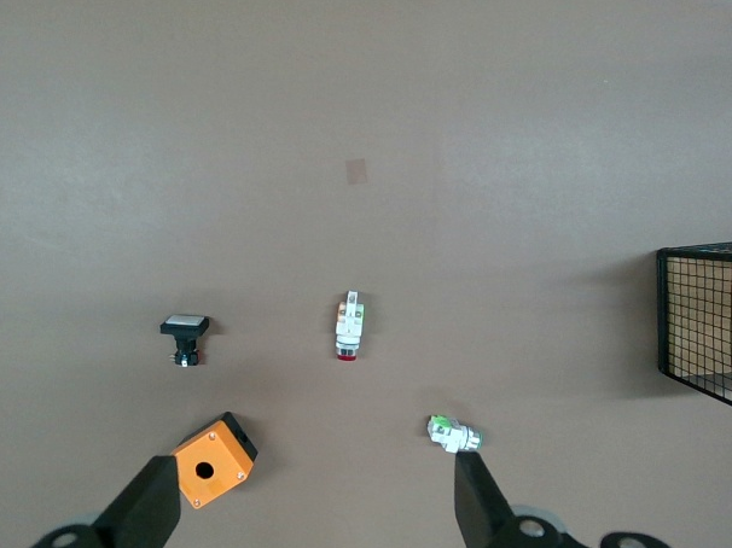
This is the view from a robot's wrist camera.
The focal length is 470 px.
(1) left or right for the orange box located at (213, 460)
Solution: Going by the photo, left.
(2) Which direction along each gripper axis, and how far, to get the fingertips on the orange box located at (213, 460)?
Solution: Go 5.9 inches to the left, 6.8 inches down and 14.5 inches forward.
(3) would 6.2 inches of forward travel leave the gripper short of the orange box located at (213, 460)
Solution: Yes
